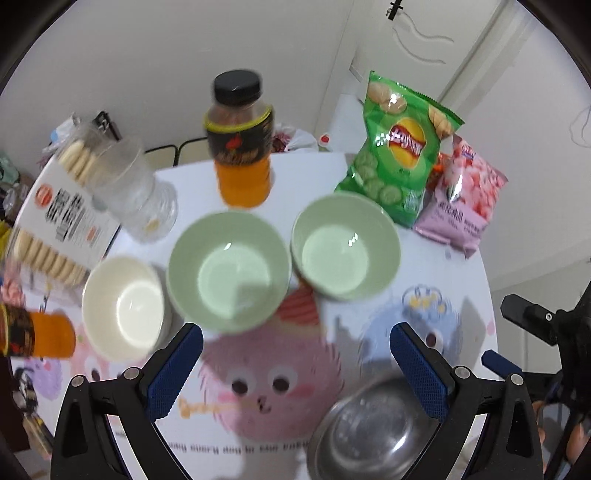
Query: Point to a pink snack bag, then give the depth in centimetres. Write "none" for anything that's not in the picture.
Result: <461, 199>, 25 centimeters
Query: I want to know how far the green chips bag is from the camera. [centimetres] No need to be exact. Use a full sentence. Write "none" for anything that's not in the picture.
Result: The depth of the green chips bag is 22 centimeters.
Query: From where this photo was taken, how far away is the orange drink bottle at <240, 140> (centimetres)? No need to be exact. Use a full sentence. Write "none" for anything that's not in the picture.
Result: From the lens, the orange drink bottle at <240, 140> is about 17 centimeters away.
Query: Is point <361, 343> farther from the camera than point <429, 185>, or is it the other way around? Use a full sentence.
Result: Depth comparison of point <361, 343> and point <429, 185>: the farther is point <429, 185>.
